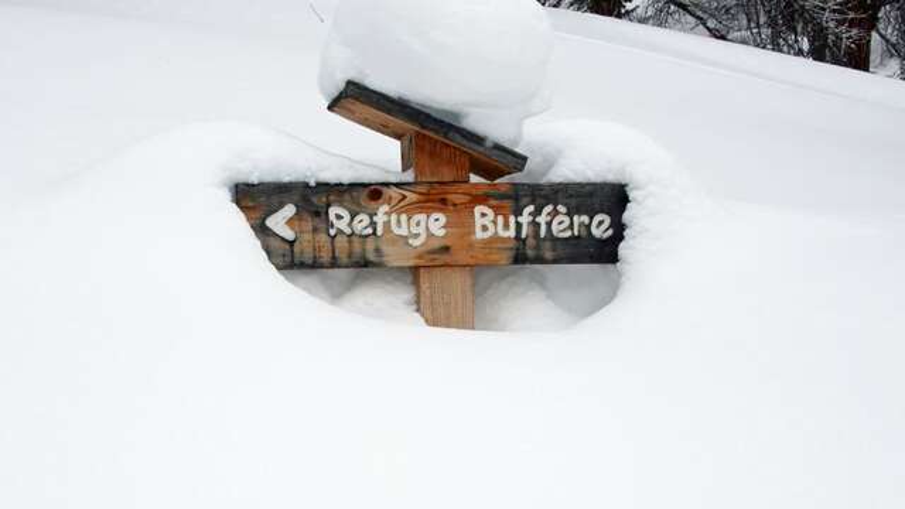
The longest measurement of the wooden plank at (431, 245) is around 0.72 m.
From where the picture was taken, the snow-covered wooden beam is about 2.20 m away.
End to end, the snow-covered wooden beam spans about 0.38 m.
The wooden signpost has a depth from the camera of 2.27 m.
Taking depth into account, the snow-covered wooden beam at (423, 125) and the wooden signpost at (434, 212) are 0.18 m apart.
